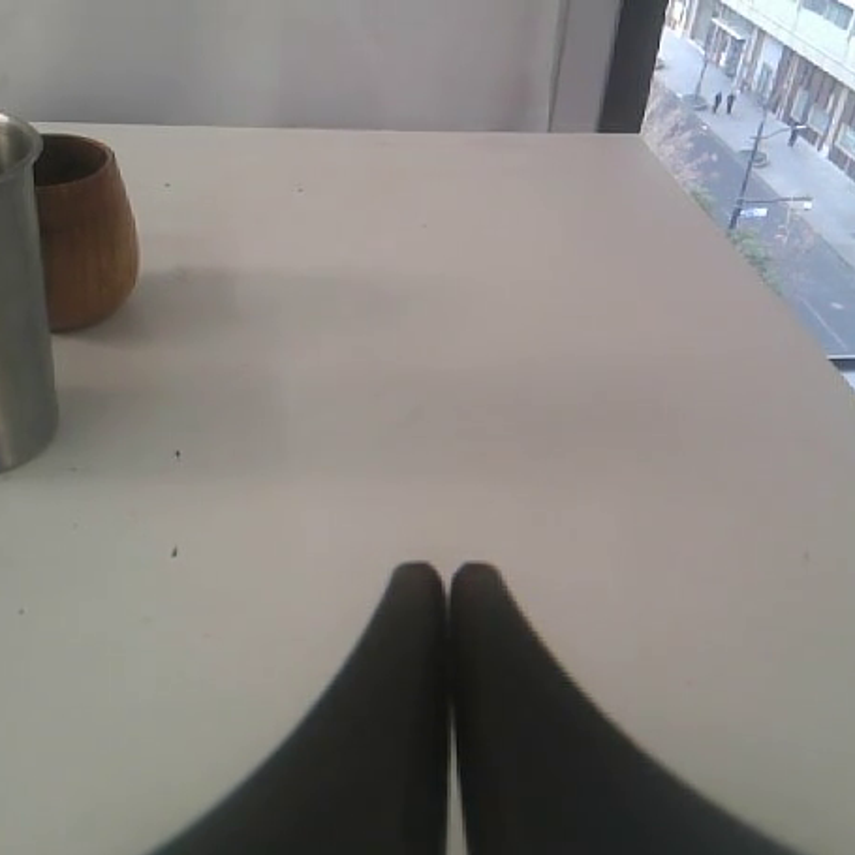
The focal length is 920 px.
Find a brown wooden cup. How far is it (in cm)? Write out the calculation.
Location: (85, 220)
Edges: (78, 136), (97, 321)
Size in the image = √((97 − 78)² + (321 − 136)²) = 186 px
Physical size ≈ 9.4 cm
Distance from the camera = focal length × physical size / size in the image = 920 × 9.4 / 186 = 46.5 cm
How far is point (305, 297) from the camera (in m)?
0.543
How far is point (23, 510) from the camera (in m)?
0.380
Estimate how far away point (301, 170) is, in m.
0.706
